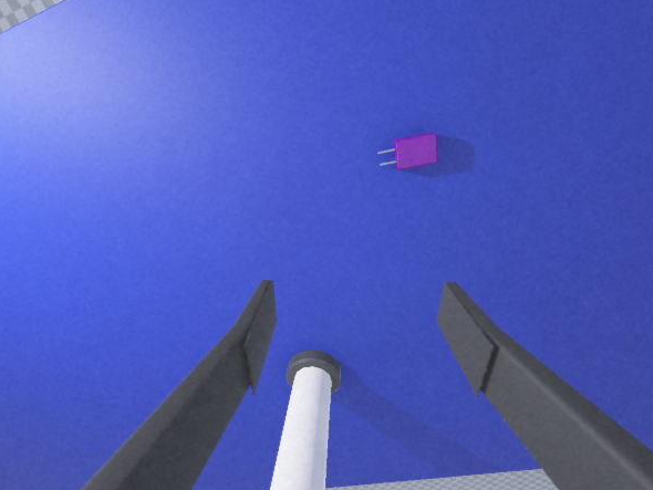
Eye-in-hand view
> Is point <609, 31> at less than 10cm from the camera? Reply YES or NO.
NO
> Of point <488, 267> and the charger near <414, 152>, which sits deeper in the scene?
Point <488, 267>, by depth.
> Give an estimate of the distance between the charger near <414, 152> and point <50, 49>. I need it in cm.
Best guess: 40.0cm.
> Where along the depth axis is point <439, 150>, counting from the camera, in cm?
The depth is 29.2cm.
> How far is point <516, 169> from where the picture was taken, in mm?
I'd say 293mm.
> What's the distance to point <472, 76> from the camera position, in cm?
The depth is 26.2cm.
